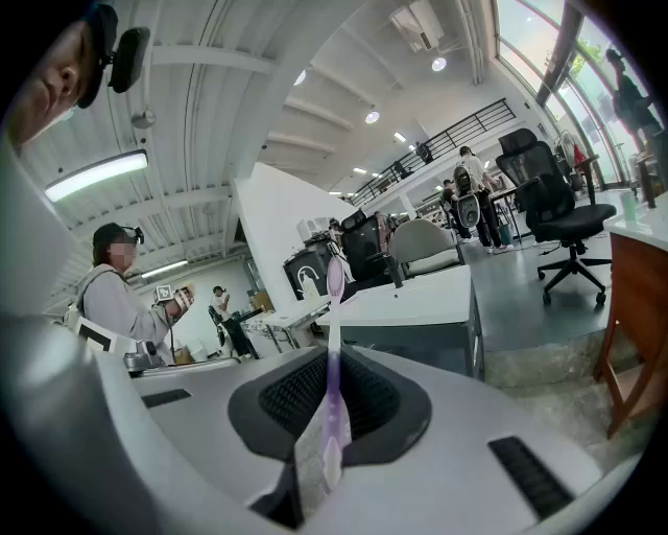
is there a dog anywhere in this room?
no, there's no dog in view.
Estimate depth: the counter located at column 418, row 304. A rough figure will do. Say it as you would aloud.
fifty centimetres
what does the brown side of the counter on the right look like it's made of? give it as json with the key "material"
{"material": "wood"}
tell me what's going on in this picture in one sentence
a fisheye view from a gripper holding a slim purple and white item in a bright, white workspace with desks, office chairs and several people around.
